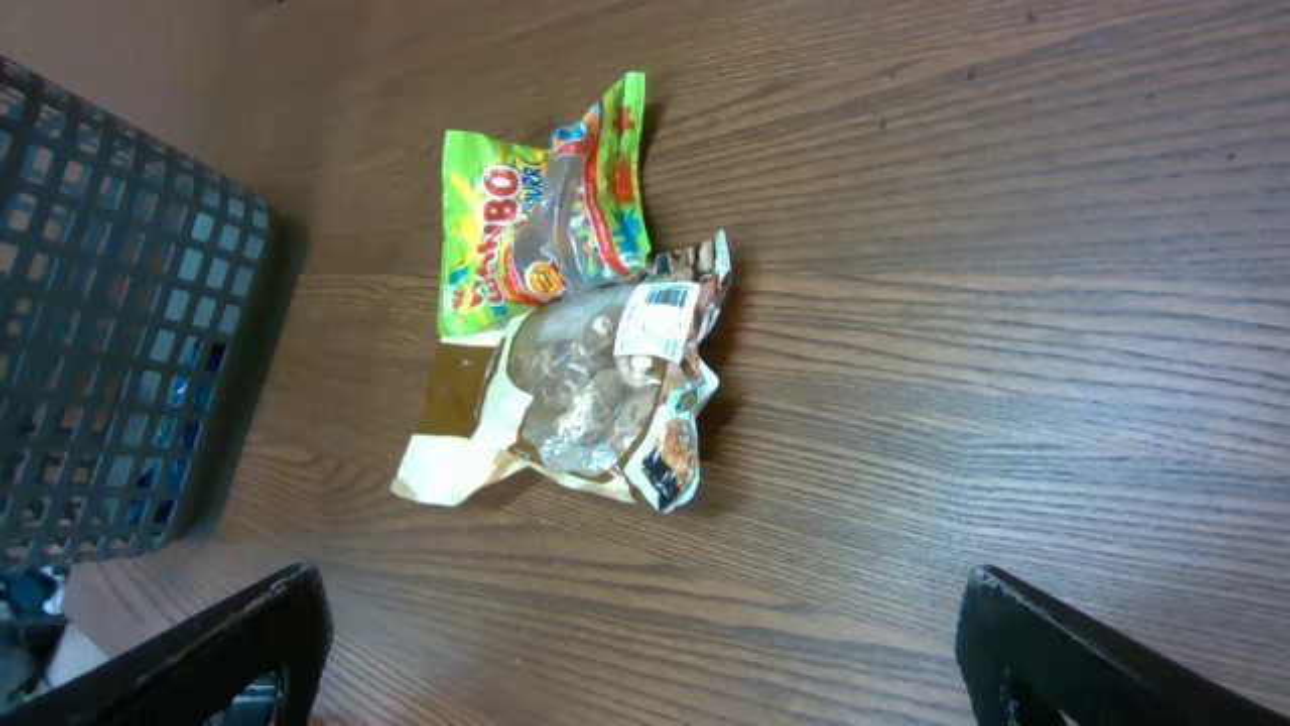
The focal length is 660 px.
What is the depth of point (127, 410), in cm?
53.8
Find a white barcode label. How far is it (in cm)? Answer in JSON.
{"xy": [656, 323], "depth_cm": 35.1}
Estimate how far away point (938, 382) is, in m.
0.297
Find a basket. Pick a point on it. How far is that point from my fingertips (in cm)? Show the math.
Where the fingertips would meet: pixel (637, 599), depth ≈ 9.5 cm
Basket: pixel (150, 263), depth ≈ 53.7 cm
Ahead = object depth - fingertip depth = 53.7 - 9.5 = 44.2 cm
Right of the fingertips ≈ -40.5 cm
Down from the fingertips ≈ -11.5 cm
Distance = sqrt(ahead^2 + right^2 + down^2) = sqrt(44.2^2 + (-40.5)^2 + (-11.5)^2) = 61.0 cm
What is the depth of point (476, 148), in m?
0.445
